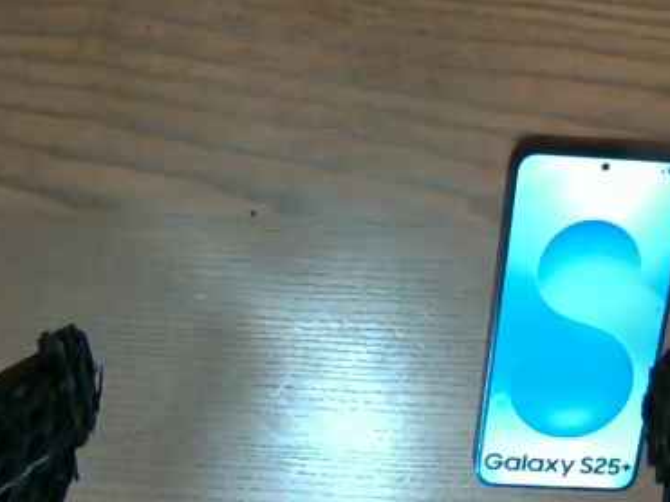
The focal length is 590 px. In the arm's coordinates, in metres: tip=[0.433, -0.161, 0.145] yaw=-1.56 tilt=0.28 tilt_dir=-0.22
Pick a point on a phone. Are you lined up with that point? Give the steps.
Phone: pixel (596, 201)
Spot straight below the gripper: (345, 192)
Error right in the image ≈ 0.103 m
Error up in the image ≈ -0.001 m
Image right, in the arm's axes = (cos(yaw), sin(yaw)) = (cos(-1.56), sin(-1.56)) = (0.011, -1.000)
Image up, in the arm's axes = (-sin(yaw), cos(yaw)) = (1.000, 0.011)
Move = error right × image right + error up × image up = 0.103 × (0.011, -1.000) + (-0.001) × (1.000, 0.011) = (0.000, -0.103) m
Goal = tip + move = (0.433, -0.161) + (0.000, -0.103) = (0.433, -0.264) m
Length of the move = √(0.000² + (-0.103)²) = 0.103 m
Lined up (within 0.02 m)? 0.103 ≥ 0.02, so no
